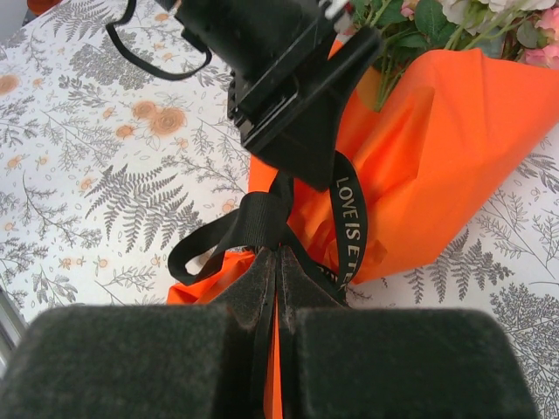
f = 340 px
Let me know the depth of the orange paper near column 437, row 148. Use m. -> That's 0.266m.
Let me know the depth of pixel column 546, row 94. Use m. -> That's 0.303m.
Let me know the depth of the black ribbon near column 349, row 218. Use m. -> That's 0.252m.
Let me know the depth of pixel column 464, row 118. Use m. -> That's 0.281m.
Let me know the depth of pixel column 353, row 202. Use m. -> That's 0.253m.
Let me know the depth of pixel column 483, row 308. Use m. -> That's 0.292m.
